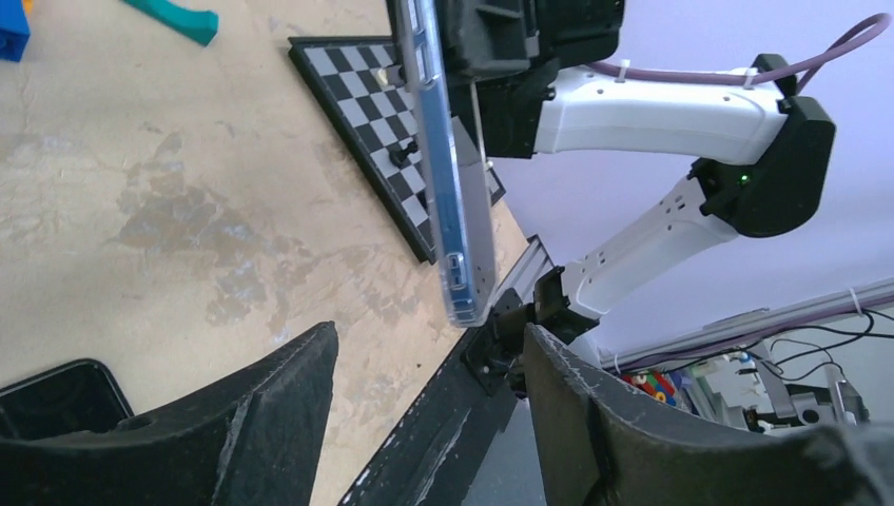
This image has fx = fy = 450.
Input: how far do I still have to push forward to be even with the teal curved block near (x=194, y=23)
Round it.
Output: 37 cm.
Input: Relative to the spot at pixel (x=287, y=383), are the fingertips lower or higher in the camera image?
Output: Higher.
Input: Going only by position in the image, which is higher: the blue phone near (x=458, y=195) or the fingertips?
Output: The blue phone near (x=458, y=195).
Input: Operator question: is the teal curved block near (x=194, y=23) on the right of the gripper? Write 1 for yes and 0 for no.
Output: 0
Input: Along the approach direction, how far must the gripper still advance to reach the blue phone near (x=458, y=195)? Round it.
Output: 2 cm.
